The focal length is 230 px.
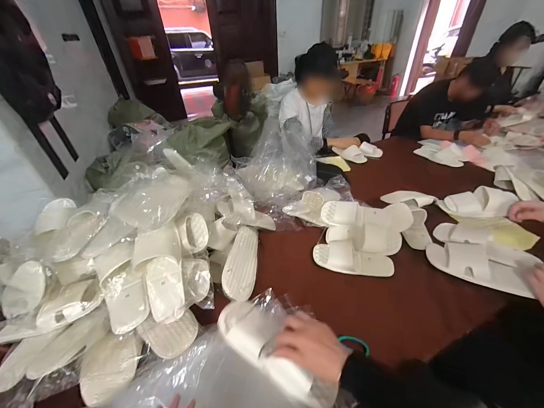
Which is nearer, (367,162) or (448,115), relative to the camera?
(367,162)

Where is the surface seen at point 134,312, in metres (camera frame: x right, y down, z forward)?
(-0.329, 0.260, 0.555)

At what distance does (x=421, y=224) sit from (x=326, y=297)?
0.442m

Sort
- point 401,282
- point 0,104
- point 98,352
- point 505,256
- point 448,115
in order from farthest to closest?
point 448,115 > point 0,104 > point 505,256 > point 401,282 > point 98,352

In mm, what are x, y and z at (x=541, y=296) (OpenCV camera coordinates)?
(674, 230, 578)

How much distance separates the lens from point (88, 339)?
0.507 m

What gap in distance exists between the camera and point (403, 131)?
6.502 ft

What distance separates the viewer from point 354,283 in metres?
0.691

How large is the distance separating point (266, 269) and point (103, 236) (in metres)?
0.458

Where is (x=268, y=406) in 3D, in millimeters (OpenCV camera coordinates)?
(-7, 386, 442)

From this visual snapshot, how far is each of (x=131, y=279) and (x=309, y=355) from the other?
476 mm

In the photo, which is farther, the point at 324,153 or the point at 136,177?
the point at 324,153

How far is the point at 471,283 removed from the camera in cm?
63.3

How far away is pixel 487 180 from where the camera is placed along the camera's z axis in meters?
1.011

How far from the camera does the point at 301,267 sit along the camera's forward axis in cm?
73.8

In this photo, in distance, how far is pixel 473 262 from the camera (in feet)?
2.151

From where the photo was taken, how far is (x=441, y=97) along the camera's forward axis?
67.70 inches

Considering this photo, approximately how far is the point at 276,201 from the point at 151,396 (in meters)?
0.694

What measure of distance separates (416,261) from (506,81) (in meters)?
2.320

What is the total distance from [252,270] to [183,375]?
289 millimetres

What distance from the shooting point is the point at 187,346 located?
20.28 inches

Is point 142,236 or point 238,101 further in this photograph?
point 238,101

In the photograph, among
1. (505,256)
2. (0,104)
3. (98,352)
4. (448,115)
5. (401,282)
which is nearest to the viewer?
(98,352)
